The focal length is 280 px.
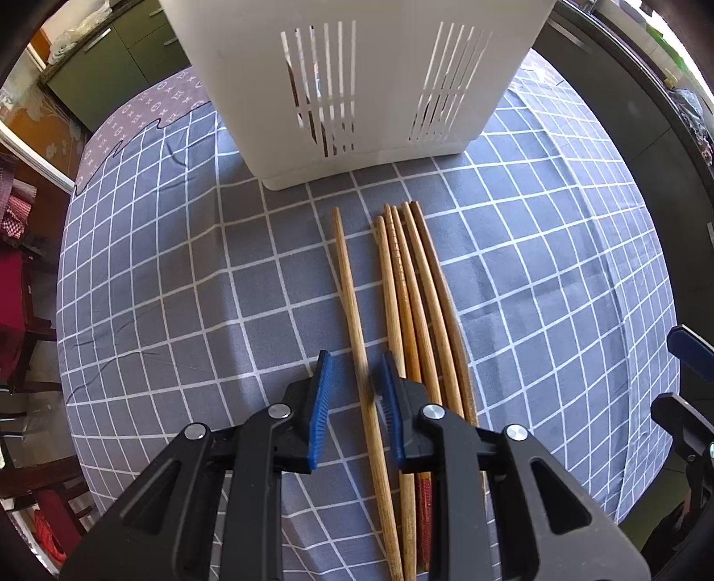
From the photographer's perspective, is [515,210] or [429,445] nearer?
[429,445]

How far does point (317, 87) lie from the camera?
80mm

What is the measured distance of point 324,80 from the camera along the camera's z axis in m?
0.077

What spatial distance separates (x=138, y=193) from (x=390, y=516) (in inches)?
10.47

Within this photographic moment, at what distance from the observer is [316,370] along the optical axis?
105 millimetres

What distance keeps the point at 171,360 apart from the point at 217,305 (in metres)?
0.044

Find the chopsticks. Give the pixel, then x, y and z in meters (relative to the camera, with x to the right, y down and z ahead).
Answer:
(404, 291), at (0.024, -0.001, 0.132)

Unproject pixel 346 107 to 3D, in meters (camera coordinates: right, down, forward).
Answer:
(-0.003, -0.076, 0.094)

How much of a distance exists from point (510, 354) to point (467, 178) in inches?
4.19

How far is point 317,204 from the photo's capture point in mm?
144

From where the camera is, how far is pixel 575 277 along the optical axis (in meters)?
0.138

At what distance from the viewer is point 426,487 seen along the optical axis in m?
0.112

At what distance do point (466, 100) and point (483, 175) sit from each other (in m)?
0.060

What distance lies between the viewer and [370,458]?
0.117 m

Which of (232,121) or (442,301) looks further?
(442,301)

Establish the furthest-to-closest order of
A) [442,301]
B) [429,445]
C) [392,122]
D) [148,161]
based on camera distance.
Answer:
[148,161] → [442,301] → [392,122] → [429,445]

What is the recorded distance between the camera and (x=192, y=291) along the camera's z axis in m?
0.134

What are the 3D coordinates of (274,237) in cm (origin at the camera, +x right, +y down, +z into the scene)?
(-4.3, -2.9, 14.0)
